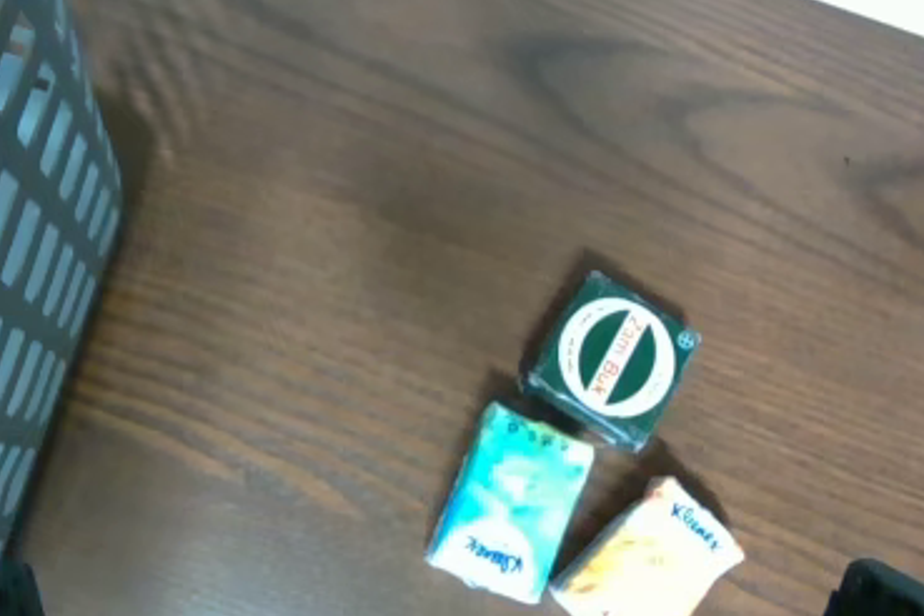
<question>How wide is the mint packet from the gripper's point of view?
A) 5 cm
B) 8 cm</question>
<answer>A</answer>
<question>Before I go further, how long is the mint packet?
A) 14 cm
B) 8 cm</question>
<answer>B</answer>
<question>Tell me the distance from the viewpoint to the mint packet.
A) 83 cm
B) 54 cm
C) 126 cm
D) 35 cm</question>
<answer>D</answer>
